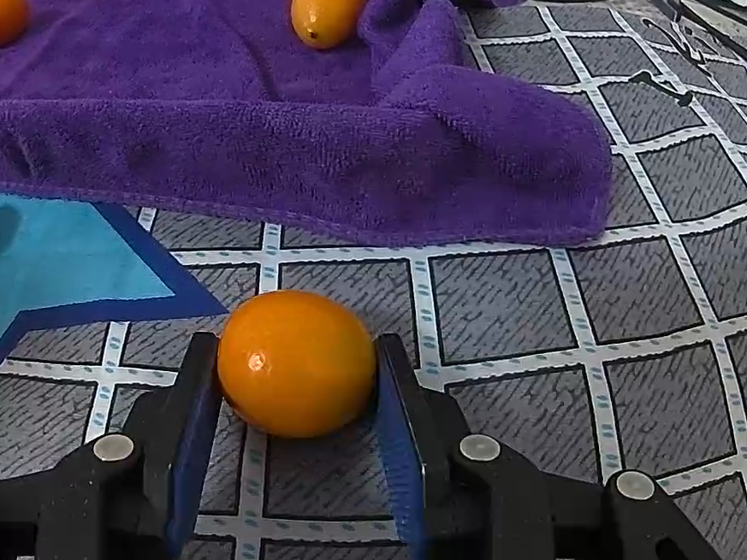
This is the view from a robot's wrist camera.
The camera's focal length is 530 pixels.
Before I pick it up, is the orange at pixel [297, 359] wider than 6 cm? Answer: no
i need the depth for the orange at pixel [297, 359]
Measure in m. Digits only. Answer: 0.098
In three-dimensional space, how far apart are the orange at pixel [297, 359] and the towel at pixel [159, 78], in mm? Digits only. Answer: 156
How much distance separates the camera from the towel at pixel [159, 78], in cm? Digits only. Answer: 21.5
